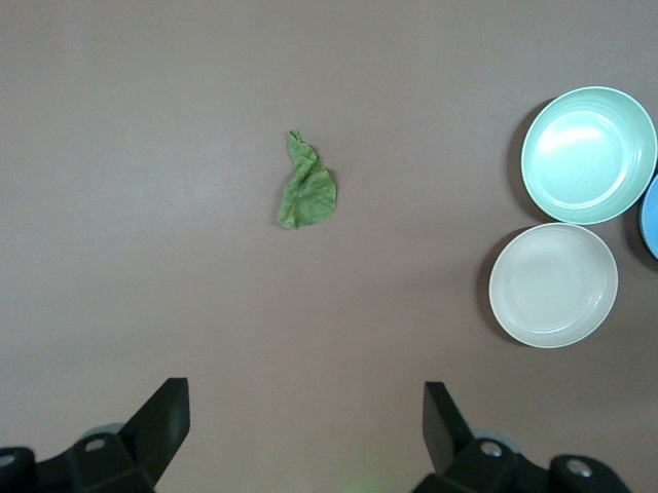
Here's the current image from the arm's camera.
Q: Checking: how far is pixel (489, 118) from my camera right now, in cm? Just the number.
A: 59.5
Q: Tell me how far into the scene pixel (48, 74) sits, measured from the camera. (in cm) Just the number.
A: 59.1
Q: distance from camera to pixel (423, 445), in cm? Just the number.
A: 67.5
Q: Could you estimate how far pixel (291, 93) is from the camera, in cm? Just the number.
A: 59.3
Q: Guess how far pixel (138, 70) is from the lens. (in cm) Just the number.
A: 58.9
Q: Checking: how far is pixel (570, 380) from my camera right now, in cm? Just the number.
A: 65.5
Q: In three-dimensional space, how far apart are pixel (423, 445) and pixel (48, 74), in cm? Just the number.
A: 83.5
